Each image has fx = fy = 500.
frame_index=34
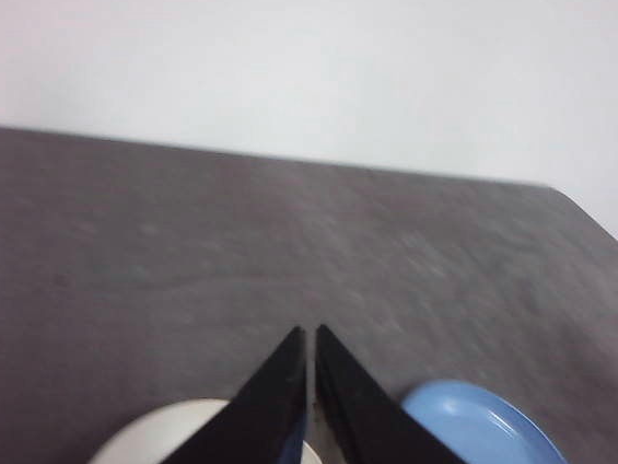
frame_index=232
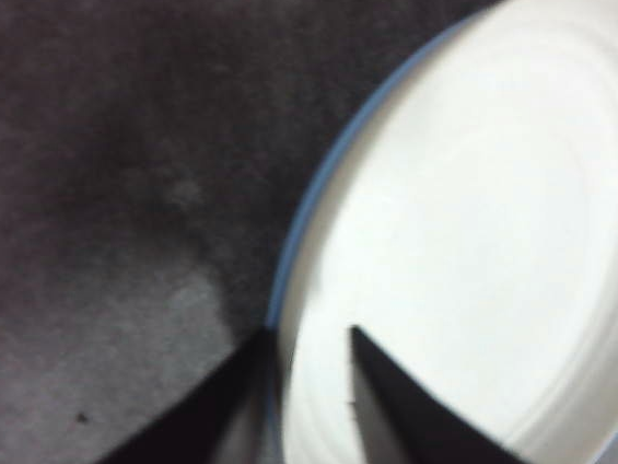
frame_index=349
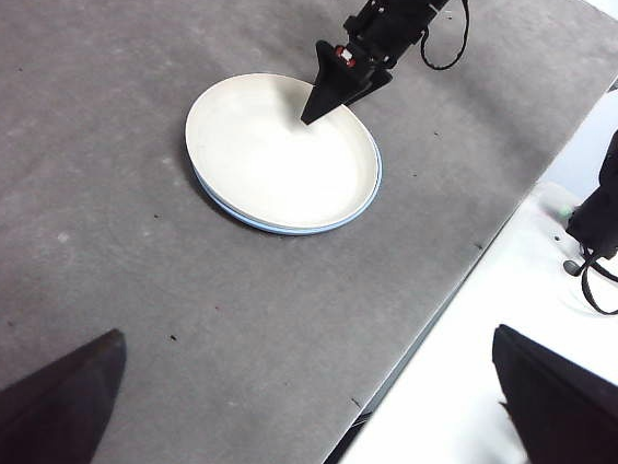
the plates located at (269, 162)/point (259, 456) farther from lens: plates located at (269, 162)
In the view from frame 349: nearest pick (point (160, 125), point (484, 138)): point (160, 125)
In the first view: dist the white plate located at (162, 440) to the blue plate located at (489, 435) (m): 0.336
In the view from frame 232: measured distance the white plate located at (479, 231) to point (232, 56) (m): 0.102
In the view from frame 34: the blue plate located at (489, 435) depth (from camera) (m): 0.530
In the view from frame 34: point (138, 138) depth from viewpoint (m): 0.733
